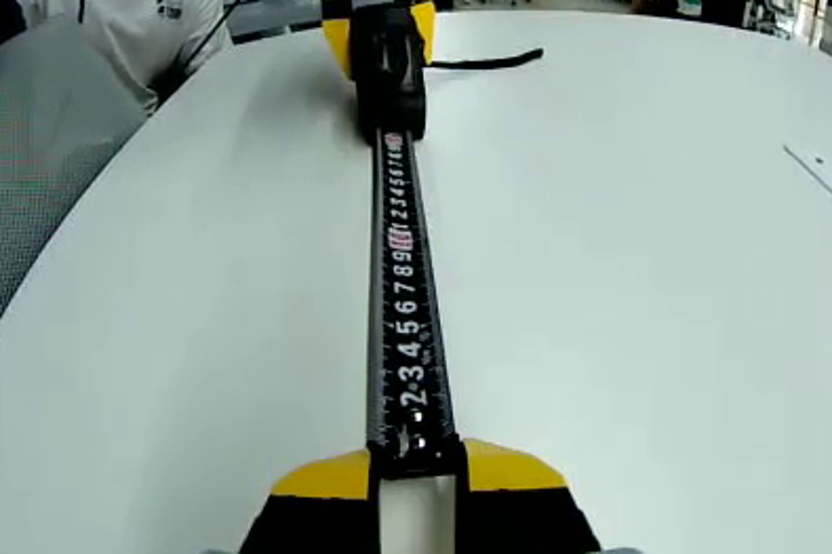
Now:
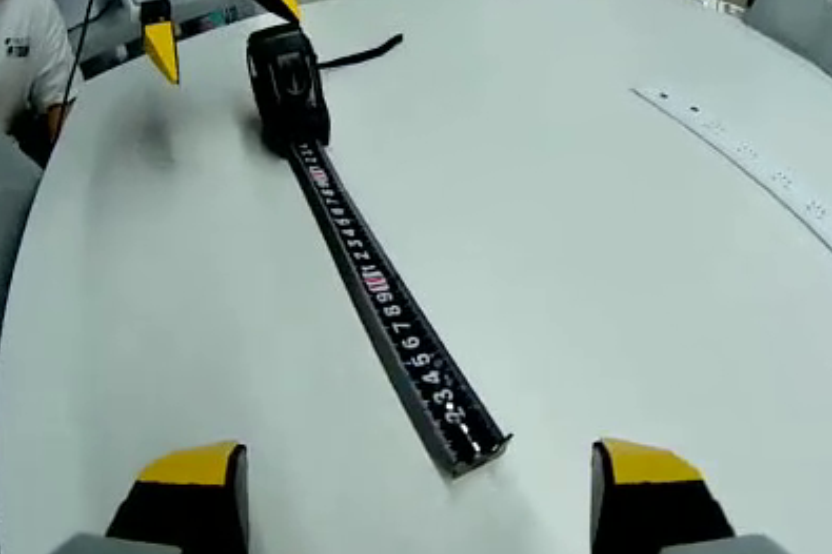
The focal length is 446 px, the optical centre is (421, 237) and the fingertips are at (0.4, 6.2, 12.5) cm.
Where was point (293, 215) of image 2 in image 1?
[357, 197]
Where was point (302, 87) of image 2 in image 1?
[395, 66]
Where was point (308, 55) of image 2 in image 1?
[410, 35]
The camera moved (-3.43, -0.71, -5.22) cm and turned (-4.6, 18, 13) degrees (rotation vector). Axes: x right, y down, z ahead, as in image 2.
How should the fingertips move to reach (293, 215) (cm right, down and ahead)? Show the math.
Same point in image 1: (357, 197)
Lens distortion: small
Corrected for the turn = (357, 197) rotated by (4.6, -18, -13) degrees = (189, 189)
Shift in x = 189 - 293 = -104 px
Pixels from centre = 189 - 421 = -232 px
Depth = (focal length * move right - pixels from centre * move ahead) / shift = (446 * (-3.43) - (-232) * (-5.22)) / (-104) = (-1529.78 - 1211.04) / (-104) = -2740.82 / (-104) = 26.4 cm
Right of the camera ≈ -7.8 cm
Down from the camera ≈ -1.3 cm
From the fingertips = (right, down, depth) - fingertips = (-7.8, -1.3, 26.4) - (0.4, 6.2, 12.5) = (-8.2, -7.5, 13.9) cm
If I closed now, would that point be between the fingertips? no
